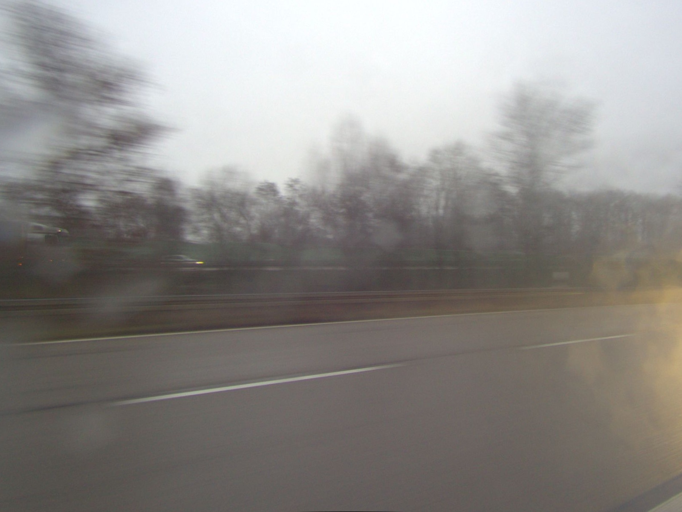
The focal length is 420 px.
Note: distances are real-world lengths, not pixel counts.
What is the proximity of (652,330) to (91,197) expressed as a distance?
15.2 meters

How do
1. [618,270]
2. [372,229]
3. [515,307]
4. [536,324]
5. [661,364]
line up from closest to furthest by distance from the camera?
[661,364]
[536,324]
[515,307]
[618,270]
[372,229]

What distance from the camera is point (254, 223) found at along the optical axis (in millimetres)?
30361

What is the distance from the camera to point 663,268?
19.2 meters

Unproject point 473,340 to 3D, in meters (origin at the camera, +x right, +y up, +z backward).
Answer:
(2.45, -1.50, -7.66)

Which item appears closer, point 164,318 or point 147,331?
point 147,331

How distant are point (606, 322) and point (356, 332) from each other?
645 centimetres

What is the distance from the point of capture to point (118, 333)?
784 cm

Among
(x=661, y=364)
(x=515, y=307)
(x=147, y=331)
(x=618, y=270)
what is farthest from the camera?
(x=618, y=270)

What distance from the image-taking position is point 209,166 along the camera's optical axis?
28.8 metres

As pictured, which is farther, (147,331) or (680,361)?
(147,331)

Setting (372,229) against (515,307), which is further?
(372,229)

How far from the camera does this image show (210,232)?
93.0 feet

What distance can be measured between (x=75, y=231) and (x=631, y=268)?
21542mm

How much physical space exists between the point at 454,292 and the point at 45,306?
1039cm

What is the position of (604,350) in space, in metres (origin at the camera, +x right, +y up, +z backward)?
(4.47, -1.53, -6.97)

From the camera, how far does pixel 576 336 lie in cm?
815

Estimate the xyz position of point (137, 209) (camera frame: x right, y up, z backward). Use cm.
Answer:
(-639, 141, -1340)

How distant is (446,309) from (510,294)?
11.9 ft

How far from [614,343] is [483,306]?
5038 mm

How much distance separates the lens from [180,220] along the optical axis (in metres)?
29.8

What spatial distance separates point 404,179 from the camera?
2492 cm

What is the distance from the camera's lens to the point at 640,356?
258 inches
